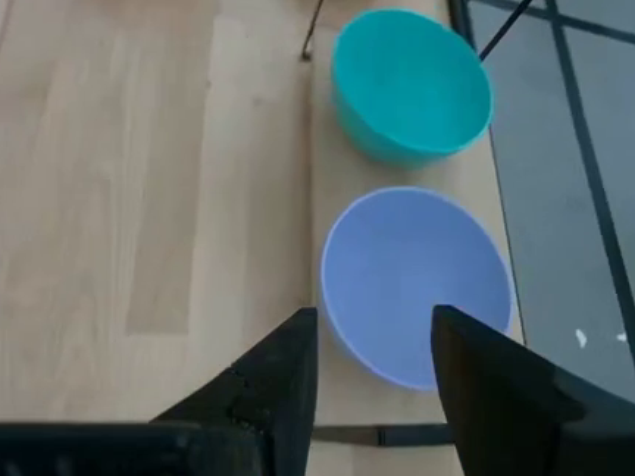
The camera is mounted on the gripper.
**Question:** which one is more distant the spot at pixel column 287, row 0 or the spot at pixel column 387, row 397
**Answer:** the spot at pixel column 287, row 0

**Question:** Need depth of the spot at pixel column 541, row 87 from the camera.
**Answer:** 187.9 cm

**Question:** Work out whether the spot at pixel column 274, row 224 or the spot at pixel column 393, row 381 is the more distant one.
**Answer:** the spot at pixel column 274, row 224

